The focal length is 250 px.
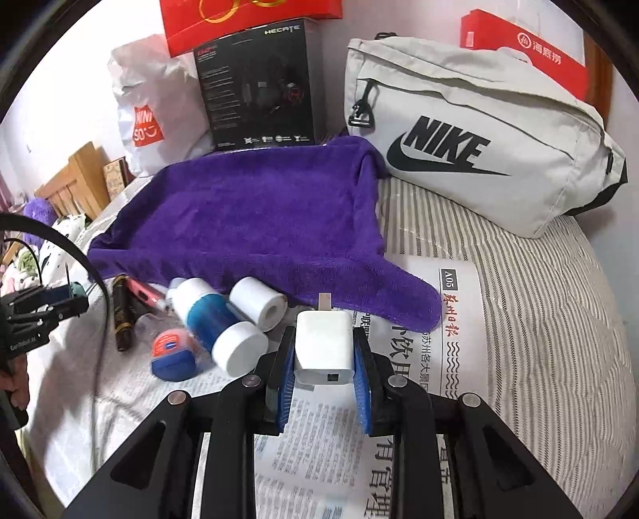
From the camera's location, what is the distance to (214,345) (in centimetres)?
13.1

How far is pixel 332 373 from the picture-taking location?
0.095 metres

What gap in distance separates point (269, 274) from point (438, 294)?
11.7cm

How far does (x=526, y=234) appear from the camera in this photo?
21.4cm

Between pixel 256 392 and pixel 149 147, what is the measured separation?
1.639 ft

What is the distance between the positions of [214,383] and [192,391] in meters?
0.019

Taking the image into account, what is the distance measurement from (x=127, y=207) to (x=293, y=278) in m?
0.293

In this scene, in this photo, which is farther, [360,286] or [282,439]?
[360,286]

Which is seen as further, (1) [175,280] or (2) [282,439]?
(1) [175,280]

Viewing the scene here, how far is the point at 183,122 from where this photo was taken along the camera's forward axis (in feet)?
1.114

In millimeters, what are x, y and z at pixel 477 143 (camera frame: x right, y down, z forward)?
(155, -129, 189)

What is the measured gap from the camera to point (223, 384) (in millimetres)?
144

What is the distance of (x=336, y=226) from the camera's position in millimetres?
231

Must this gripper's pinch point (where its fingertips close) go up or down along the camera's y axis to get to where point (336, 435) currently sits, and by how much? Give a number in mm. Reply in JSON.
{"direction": "down", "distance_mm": 59}

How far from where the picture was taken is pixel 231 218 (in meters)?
0.256

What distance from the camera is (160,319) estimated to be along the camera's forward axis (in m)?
0.180

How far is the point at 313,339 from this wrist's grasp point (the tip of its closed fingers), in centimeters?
3.3

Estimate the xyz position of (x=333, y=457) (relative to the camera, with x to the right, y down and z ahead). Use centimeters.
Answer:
(0.5, 10.5, 11.0)

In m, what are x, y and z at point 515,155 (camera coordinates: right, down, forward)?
(0.188, -0.114, 0.168)

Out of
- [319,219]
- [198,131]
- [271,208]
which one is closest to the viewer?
[319,219]

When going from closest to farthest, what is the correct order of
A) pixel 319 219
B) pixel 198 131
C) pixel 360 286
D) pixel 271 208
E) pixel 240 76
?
pixel 360 286 < pixel 319 219 < pixel 271 208 < pixel 240 76 < pixel 198 131

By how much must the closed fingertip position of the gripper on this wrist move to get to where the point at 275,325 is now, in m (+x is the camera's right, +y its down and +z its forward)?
(-0.036, 0.003, 0.042)

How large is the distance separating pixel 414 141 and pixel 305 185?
0.459ft

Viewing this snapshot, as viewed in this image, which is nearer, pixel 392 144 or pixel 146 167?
pixel 392 144

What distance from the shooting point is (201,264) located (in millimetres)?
174

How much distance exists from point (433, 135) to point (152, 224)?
1.198 feet

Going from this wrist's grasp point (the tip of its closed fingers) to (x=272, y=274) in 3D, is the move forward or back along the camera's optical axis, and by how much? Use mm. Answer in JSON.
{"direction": "forward", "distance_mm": 39}
